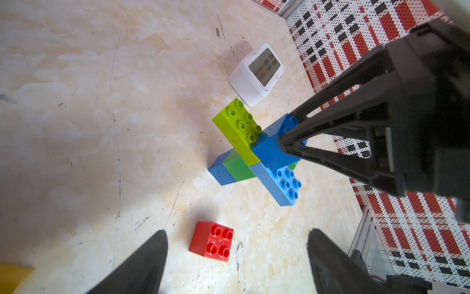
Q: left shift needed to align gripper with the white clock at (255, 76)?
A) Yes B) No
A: B) No
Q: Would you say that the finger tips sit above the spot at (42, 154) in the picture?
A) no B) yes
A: A) no
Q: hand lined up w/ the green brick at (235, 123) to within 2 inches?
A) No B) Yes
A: B) Yes
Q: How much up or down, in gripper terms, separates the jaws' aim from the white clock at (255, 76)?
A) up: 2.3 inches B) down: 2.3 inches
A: A) up: 2.3 inches
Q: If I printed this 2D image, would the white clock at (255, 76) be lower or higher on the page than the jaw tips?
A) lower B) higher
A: B) higher
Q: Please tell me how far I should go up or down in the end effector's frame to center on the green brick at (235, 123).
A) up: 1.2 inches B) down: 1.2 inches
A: A) up: 1.2 inches
